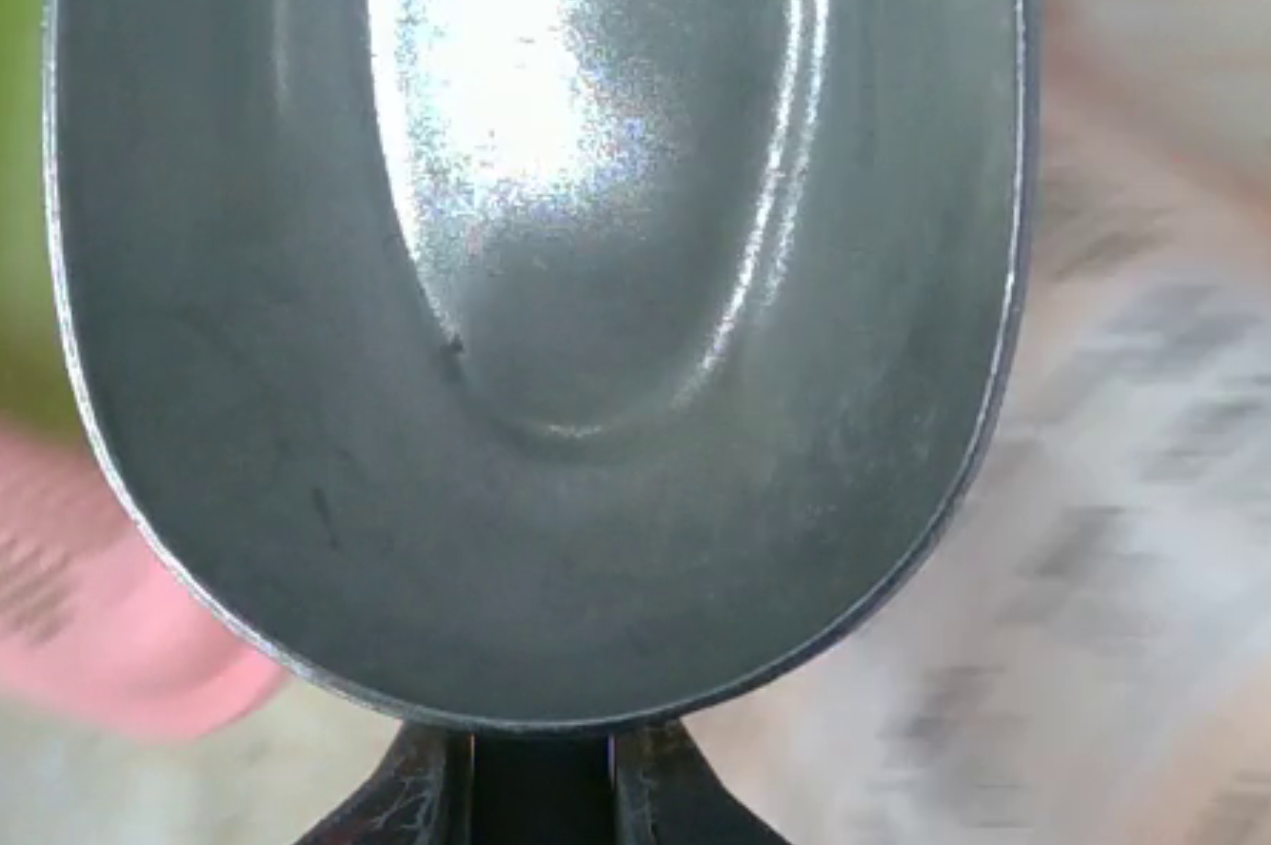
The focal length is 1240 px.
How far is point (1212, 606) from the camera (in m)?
0.231
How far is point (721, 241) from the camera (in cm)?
13.1
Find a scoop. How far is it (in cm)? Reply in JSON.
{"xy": [535, 121], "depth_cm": 12.8}
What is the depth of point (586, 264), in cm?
13.1
